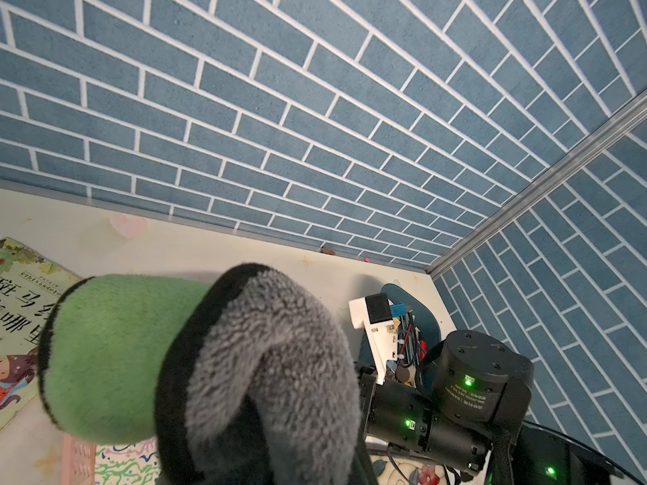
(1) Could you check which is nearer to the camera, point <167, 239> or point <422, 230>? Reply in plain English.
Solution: Comparing how far point <167, 239> and point <422, 230> are from the camera, the nearer is point <167, 239>.
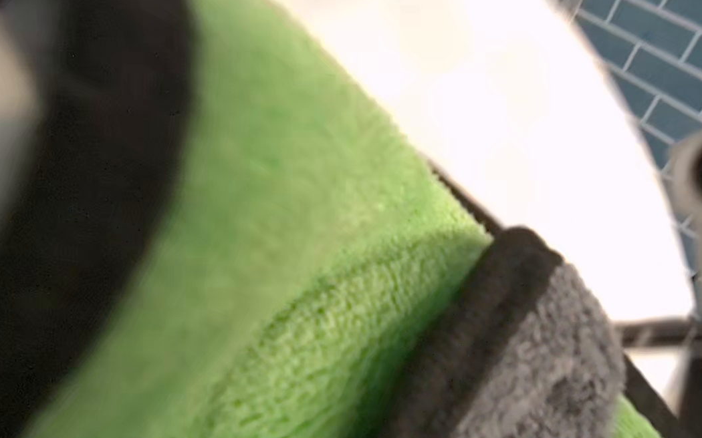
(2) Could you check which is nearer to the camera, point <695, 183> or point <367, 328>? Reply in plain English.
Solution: Comparing how far point <695, 183> and point <367, 328> are from the camera, the nearer is point <367, 328>.
